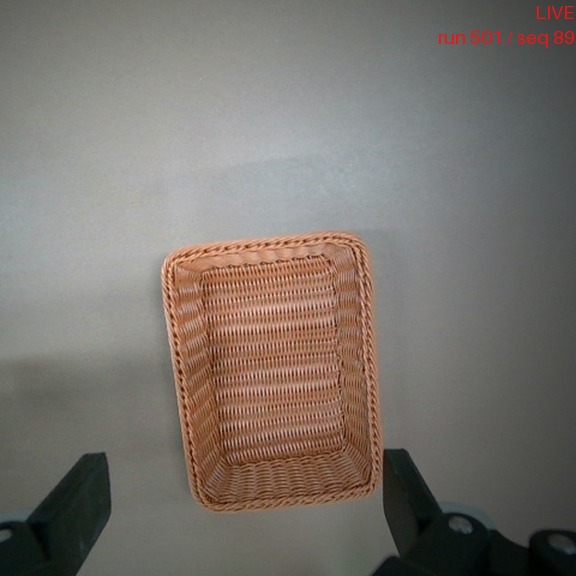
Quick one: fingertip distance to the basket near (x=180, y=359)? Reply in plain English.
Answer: The Euclidean distance from the gripper fingertips to the basket near (x=180, y=359) is 404 mm.
